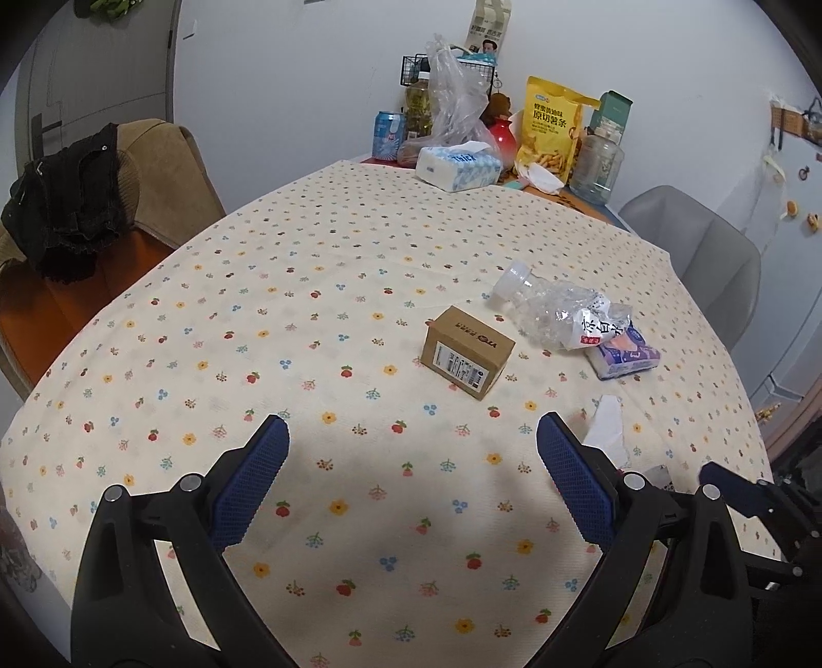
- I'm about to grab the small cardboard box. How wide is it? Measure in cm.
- 4.7 cm
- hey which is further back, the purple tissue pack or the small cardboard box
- the purple tissue pack
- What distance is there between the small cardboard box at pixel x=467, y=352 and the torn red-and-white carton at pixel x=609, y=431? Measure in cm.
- 9.0 cm
